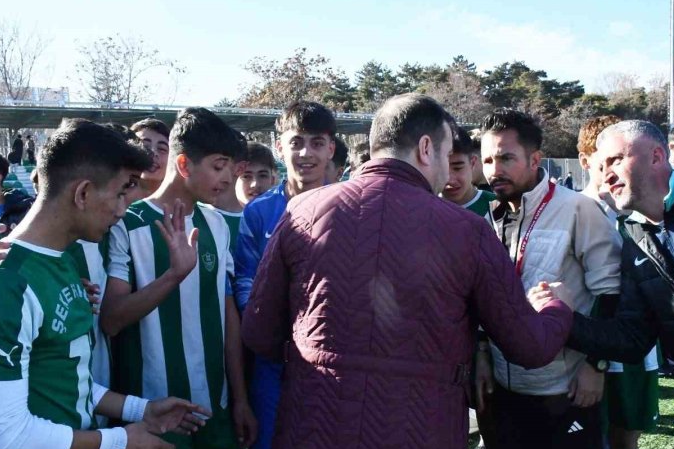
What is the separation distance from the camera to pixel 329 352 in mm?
2081

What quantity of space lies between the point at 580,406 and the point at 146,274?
2098 millimetres

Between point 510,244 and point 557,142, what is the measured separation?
43910 millimetres

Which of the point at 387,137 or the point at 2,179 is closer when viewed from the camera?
the point at 387,137

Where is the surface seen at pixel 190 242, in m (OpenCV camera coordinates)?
(-0.59, 0.07, 2.63)

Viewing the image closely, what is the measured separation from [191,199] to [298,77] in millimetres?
40478

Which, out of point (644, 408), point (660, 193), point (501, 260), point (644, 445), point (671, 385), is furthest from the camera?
point (671, 385)

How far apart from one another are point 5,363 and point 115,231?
105cm

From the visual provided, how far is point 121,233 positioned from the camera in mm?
2839

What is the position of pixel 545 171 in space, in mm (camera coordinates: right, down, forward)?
(1052, -267, 3243)

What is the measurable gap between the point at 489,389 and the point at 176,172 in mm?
1848

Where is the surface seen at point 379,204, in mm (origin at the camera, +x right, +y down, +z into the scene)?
(139, -65, 2108)

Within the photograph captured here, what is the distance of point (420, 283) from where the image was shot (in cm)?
204

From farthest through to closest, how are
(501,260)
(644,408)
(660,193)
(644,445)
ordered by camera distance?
(644,445), (644,408), (660,193), (501,260)

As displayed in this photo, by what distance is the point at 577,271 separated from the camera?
3.11m

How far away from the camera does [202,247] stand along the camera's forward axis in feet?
10.00

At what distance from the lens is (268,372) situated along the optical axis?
3.22m

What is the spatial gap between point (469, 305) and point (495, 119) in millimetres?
1404

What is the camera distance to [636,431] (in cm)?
392

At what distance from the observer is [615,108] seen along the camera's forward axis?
4828 cm

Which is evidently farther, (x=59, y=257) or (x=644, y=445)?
(x=644, y=445)

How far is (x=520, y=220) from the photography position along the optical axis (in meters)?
3.16

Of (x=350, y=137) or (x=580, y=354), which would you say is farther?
(x=350, y=137)
